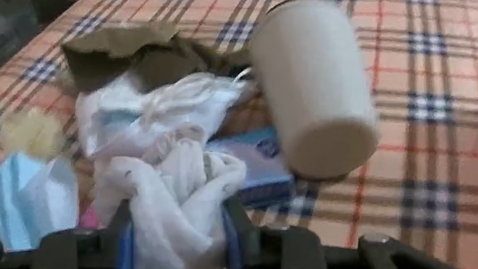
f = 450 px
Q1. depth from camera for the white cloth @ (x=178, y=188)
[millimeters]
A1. About 133 millimeters

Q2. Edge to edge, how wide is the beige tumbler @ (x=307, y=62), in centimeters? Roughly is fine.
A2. About 7 centimeters

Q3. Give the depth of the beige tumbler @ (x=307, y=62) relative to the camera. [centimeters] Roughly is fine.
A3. About 30 centimeters

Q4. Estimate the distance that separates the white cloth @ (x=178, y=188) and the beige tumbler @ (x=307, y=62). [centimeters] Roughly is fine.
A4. About 19 centimeters

